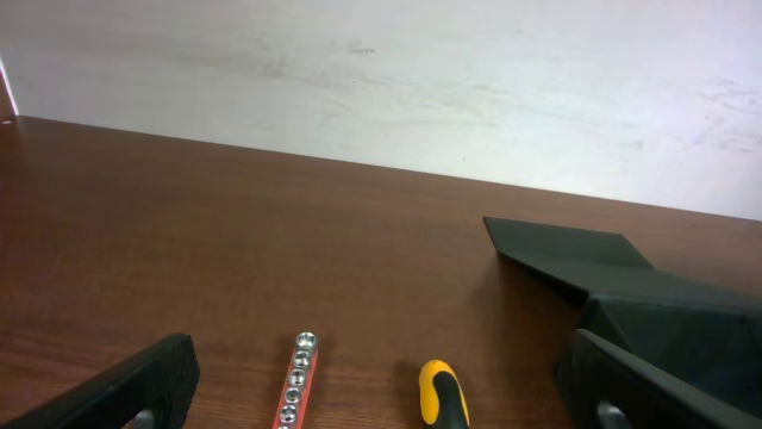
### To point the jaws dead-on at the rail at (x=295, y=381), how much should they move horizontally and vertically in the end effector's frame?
The alignment correction needed for the rail at (x=295, y=381) in the end effector's frame is 5.5 cm to the left and 13.2 cm down.

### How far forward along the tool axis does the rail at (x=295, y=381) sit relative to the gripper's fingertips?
Ignoring sideways offset, the rail at (x=295, y=381) is ahead of the fingertips along the gripper's axis by 10.4 cm.

